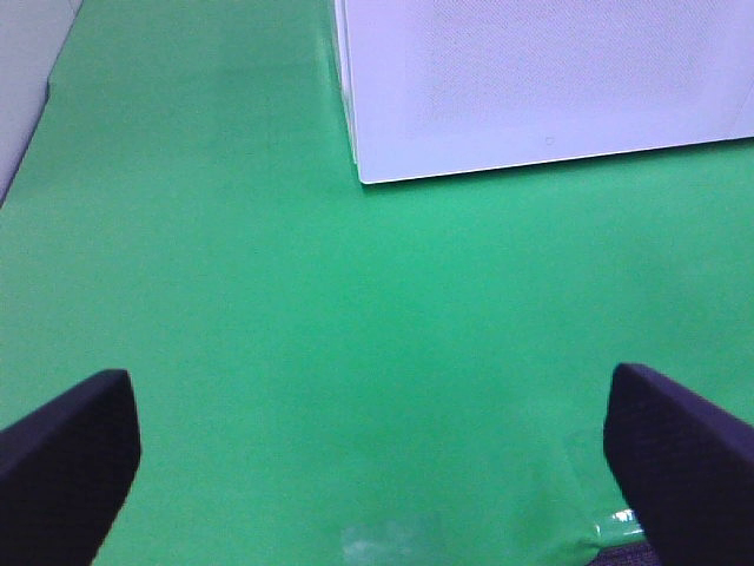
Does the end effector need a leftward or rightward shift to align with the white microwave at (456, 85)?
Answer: right
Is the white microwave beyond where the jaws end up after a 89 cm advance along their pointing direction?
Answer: nope
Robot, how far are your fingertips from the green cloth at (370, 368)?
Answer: 29 cm
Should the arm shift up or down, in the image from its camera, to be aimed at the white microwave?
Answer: up
